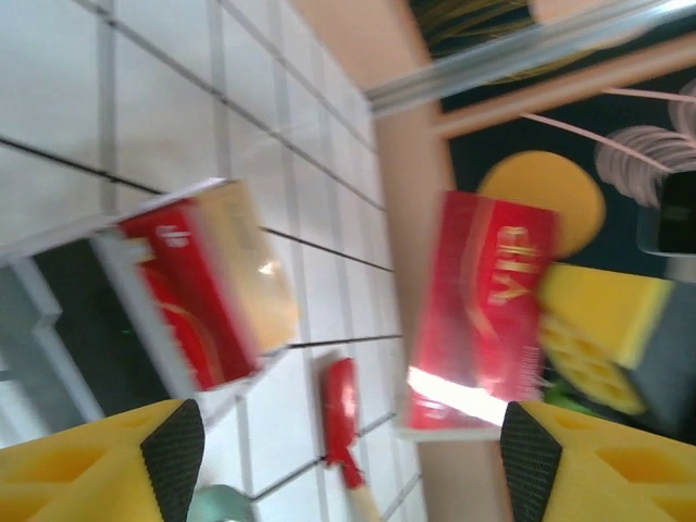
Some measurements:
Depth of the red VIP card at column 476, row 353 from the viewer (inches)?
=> Approx. 6.1 inches.
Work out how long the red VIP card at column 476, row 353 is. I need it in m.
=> Approx. 0.083 meters.
